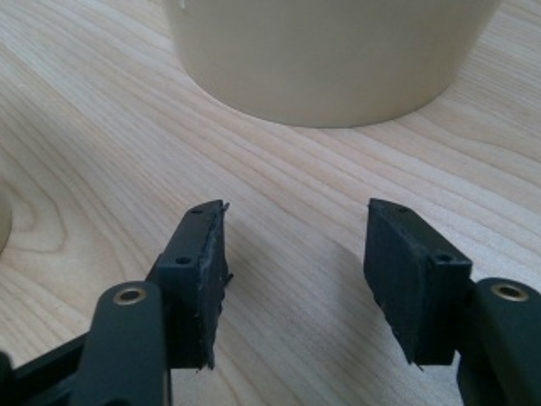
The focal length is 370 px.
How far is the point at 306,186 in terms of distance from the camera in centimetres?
12.8

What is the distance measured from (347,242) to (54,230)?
0.309 feet

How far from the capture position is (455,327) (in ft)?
0.223

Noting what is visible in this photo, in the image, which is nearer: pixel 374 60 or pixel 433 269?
pixel 433 269

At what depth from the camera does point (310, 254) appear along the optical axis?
0.114 meters

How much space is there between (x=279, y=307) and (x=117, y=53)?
136mm

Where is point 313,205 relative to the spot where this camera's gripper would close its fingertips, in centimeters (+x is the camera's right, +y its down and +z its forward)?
(0.7, -0.6, 1.1)

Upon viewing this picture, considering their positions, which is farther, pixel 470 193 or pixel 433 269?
pixel 470 193

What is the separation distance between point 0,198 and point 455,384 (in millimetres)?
146

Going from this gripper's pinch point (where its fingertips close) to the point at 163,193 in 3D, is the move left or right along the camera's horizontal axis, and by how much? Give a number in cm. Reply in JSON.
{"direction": "left", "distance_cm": 4.4}

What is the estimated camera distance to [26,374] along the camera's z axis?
5.5 cm

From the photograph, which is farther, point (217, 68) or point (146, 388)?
point (217, 68)

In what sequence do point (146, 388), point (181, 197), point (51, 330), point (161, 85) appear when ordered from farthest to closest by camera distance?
point (161, 85) > point (181, 197) > point (51, 330) > point (146, 388)

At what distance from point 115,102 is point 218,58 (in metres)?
0.050

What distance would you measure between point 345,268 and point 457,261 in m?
0.050

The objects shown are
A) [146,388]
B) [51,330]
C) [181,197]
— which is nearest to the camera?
[146,388]

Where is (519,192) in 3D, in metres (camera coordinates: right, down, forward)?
(0.086, -0.004, 0.127)

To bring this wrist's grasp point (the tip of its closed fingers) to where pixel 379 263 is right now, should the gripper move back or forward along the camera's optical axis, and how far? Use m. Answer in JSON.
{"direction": "back", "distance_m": 0.027}

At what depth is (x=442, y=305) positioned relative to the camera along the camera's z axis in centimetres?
6.7

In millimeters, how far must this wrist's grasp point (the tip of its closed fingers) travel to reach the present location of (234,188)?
27

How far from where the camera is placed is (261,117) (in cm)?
14.4

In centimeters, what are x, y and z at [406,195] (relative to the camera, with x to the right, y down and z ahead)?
(4.6, -0.3, 12.6)

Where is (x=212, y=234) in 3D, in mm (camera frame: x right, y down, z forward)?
(-13, 7, 79)

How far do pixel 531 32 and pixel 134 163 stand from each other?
0.627ft

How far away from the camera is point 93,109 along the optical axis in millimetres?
147

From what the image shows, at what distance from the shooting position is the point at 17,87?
0.504ft

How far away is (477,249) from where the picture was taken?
0.380 ft
